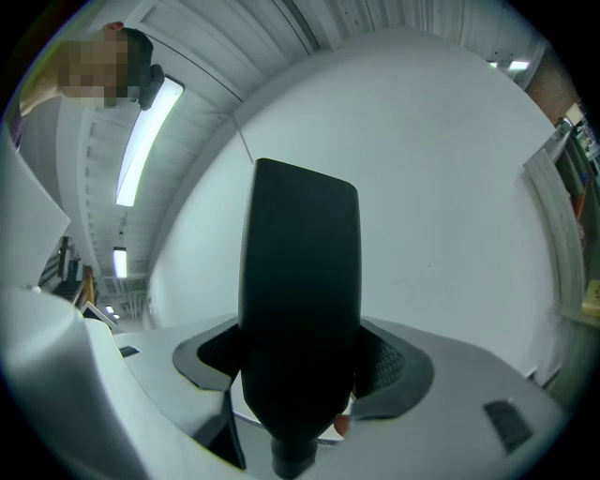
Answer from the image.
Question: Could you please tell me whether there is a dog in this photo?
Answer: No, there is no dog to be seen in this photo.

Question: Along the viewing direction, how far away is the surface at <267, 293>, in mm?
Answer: Around 78 millimetres

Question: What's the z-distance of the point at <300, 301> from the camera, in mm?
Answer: Around 80 millimetres

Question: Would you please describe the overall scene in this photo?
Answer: This is a fisheye view of an indoor space with a plain pale wall and a ribbed ceiling. A dark, flat-sided object is held up in the middle between the gripper's jaws, and a person with a blurred face is at the upper left. Cluttered shelving is partly in view along the right edge.

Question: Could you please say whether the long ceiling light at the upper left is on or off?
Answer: The long ceiling light is on.

